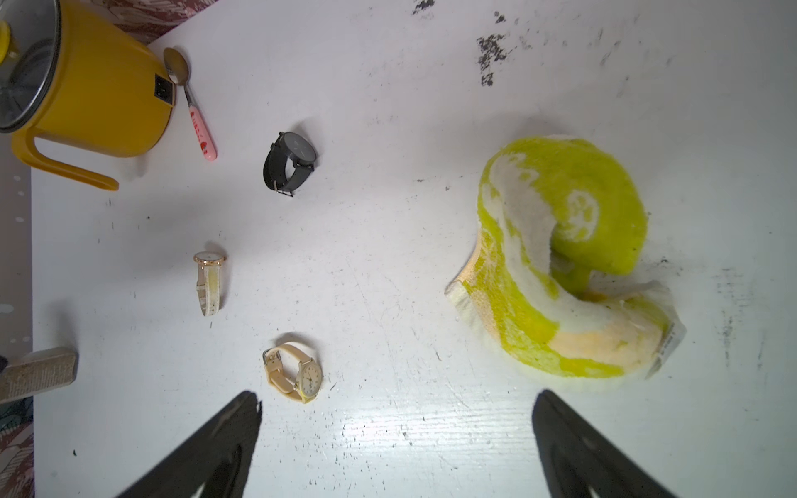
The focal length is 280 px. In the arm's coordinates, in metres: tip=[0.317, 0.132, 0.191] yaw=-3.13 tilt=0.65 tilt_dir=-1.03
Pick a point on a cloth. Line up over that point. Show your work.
Cloth: pixel (563, 220)
Going straight down, the gripper lands at: (465, 322)
Offset right in the image: about 0.063 m
Offset up in the image: about 0.067 m
Image right, in the arm's axes = (cos(yaw), sin(yaw)) = (cos(-3.13), sin(-3.13)) = (-1.000, -0.012)
Image up, in the arm's axes = (-sin(yaw), cos(yaw)) = (0.012, -1.000)
Move = offset right * image right + offset up * image up = 0.063 * (-1.000, -0.012) + 0.067 * (0.012, -1.000) = (-0.062, -0.068) m
Goal = tip + move = (0.317, 0.132) + (-0.062, -0.068) = (0.255, 0.064) m
Length of the move = sqrt((-0.062)^2 + (-0.068)^2) = 0.092 m
Lined up before moving (within 0.02 m)? 0.092 >= 0.02, so no
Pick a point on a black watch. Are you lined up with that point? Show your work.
Black watch: pixel (292, 147)
Going straight down, the gripper lands at: (465, 322)
Offset right in the image: about -0.170 m
Offset up in the image: about 0.163 m
Image right, in the arm's axes = (cos(yaw), sin(yaw)) = (cos(-3.13), sin(-3.13)) = (-1.000, -0.012)
Image up, in the arm's axes = (-sin(yaw), cos(yaw)) = (0.012, -1.000)
Move = offset right * image right + offset up * image up = -0.170 * (-1.000, -0.012) + 0.163 * (0.012, -1.000) = (0.172, -0.161) m
Goal = tip + move = (0.317, 0.132) + (0.172, -0.161) = (0.489, -0.029) m
Length of the move = sqrt(0.172^2 + (-0.161)^2) = 0.236 m
Lined up (within 0.02 m)? 0.236 >= 0.02, so no
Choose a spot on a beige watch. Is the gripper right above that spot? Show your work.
Beige watch: pixel (303, 389)
Going straight down, the gripper lands at: (465, 322)
Offset right in the image: about -0.158 m
Offset up in the image: about -0.069 m
Image right, in the arm's axes = (cos(yaw), sin(yaw)) = (cos(-3.13), sin(-3.13)) = (-1.000, -0.012)
Image up, in the arm's axes = (-sin(yaw), cos(yaw)) = (0.012, -1.000)
Move = offset right * image right + offset up * image up = -0.158 * (-1.000, -0.012) + (-0.069) * (0.012, -1.000) = (0.157, 0.071) m
Goal = tip + move = (0.317, 0.132) + (0.157, 0.071) = (0.474, 0.203) m
Length of the move = sqrt(0.157^2 + 0.071^2) = 0.172 m
Lined up (within 0.02 m)? 0.172 >= 0.02, so no
